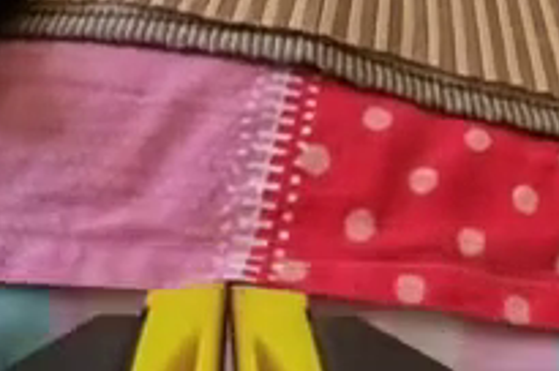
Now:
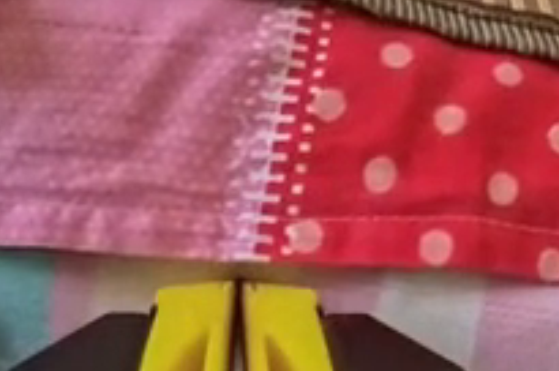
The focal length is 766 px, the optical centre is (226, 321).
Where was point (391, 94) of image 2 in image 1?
[371, 154]
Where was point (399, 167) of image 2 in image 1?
[377, 219]
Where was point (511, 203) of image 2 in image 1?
[478, 254]
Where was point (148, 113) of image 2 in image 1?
[149, 165]
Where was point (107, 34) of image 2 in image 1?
[114, 94]
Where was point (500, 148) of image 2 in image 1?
[468, 206]
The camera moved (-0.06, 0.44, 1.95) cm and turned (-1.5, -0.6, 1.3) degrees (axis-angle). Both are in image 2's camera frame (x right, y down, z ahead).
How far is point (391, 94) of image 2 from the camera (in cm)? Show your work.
Same point in image 1: (371, 154)
Lens distortion: too large to triangulate
Depth ≈ 16.6 cm
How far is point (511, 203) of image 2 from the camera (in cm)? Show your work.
Same point in image 1: (478, 254)
Lens distortion: too large to triangulate
Depth ≈ 16.0 cm
